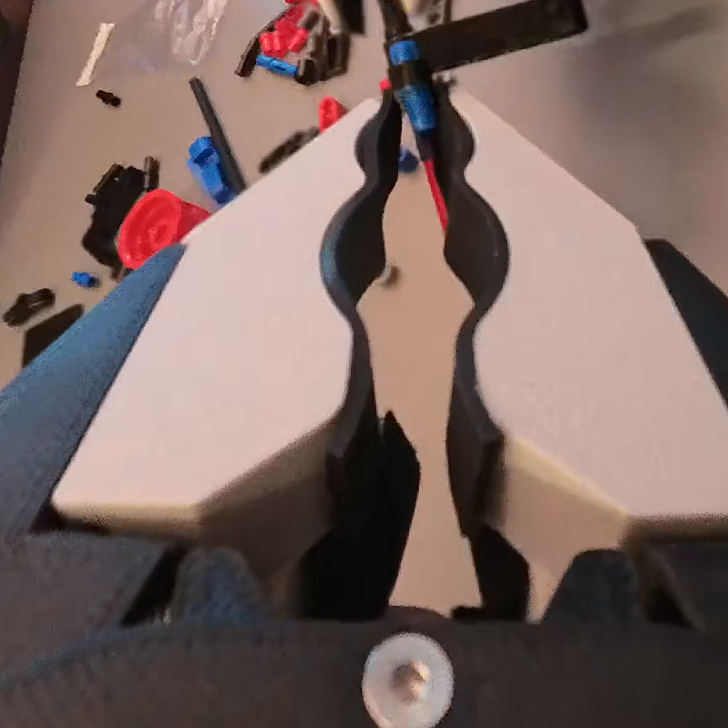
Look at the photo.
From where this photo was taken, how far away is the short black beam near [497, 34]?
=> 12.7 centimetres
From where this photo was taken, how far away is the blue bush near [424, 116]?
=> 12.1 centimetres
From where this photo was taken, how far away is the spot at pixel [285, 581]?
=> 22.6 centimetres
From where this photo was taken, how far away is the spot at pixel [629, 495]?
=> 6.8 centimetres
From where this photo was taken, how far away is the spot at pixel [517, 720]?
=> 5.4 centimetres
